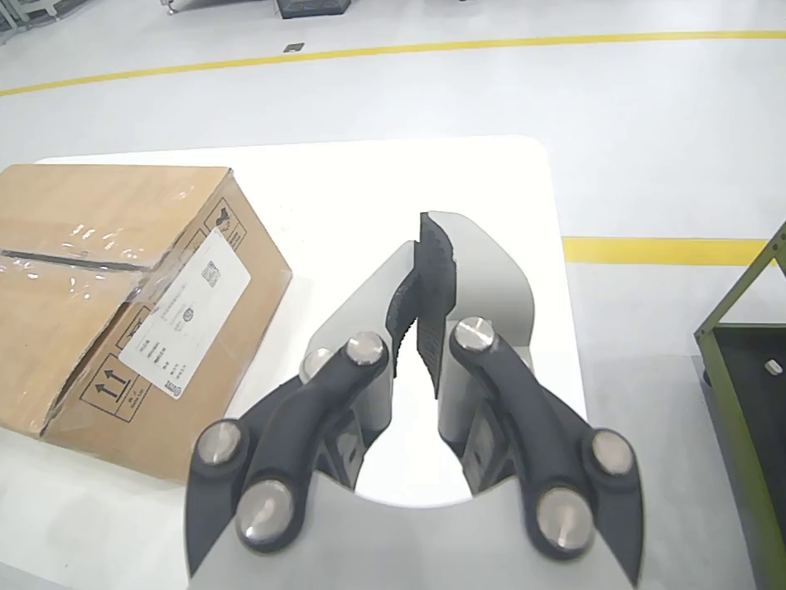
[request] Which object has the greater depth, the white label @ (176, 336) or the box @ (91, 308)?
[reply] The white label is deeper.
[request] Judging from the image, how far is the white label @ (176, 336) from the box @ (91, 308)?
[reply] Close to 6cm.
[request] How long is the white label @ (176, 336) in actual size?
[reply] It's about 13cm long.
